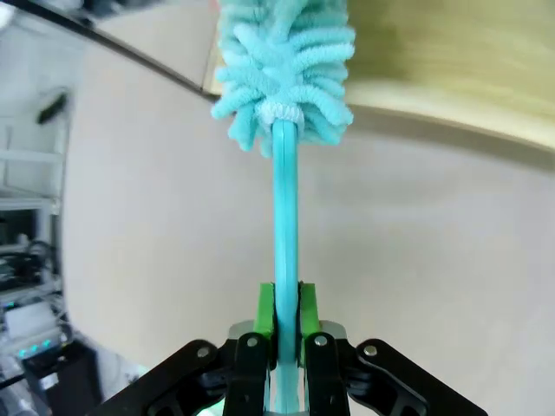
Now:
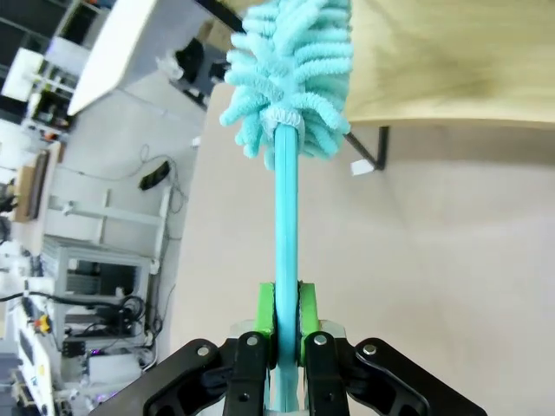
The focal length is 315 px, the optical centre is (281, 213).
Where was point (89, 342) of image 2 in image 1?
[4, 297]
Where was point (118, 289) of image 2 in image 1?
[22, 236]
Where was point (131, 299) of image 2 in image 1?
[36, 245]
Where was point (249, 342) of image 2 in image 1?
on the gripper
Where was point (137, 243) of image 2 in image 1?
[38, 182]
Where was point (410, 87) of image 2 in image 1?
hidden
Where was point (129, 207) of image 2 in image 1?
[29, 144]
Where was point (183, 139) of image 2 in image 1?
[82, 67]
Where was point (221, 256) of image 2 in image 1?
[103, 217]
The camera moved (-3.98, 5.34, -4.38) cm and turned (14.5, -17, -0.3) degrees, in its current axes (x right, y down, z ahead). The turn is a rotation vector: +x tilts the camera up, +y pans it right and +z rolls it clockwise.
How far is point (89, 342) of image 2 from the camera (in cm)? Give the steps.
Match in image 1: (4, 297)
Lens distortion: too large to triangulate
Depth by eye ~ 150.9 cm
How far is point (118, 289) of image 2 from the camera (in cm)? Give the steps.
Match in image 1: (22, 236)
Lens distortion: too large to triangulate
Depth by eye ~ 170.5 cm
